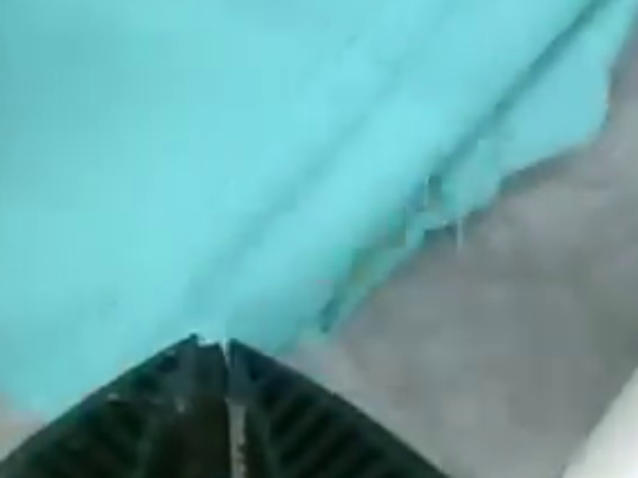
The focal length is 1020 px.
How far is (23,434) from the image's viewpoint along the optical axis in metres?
0.171

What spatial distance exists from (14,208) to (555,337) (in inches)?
3.38

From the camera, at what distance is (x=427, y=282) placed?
15.9 cm

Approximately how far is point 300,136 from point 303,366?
0.041m

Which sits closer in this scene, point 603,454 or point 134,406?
point 134,406

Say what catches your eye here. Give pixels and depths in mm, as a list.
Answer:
- teal shirt [143,3]: 139 mm

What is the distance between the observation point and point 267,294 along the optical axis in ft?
0.492

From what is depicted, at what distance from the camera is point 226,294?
0.151 metres

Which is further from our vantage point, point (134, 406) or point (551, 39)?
point (551, 39)

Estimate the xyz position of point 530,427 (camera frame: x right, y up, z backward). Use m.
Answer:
(0.035, -0.031, -0.170)

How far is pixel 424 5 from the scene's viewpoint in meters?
0.140

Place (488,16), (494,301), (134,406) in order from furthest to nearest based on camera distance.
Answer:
(494,301) > (488,16) > (134,406)

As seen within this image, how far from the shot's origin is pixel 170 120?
14.4 centimetres

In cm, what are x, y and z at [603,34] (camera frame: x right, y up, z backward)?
(3.9, 2.8, -14.2)

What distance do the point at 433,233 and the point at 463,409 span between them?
33 mm

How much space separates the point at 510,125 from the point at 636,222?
0.027m

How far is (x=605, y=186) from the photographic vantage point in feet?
0.501

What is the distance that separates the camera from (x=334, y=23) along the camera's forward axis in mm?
140
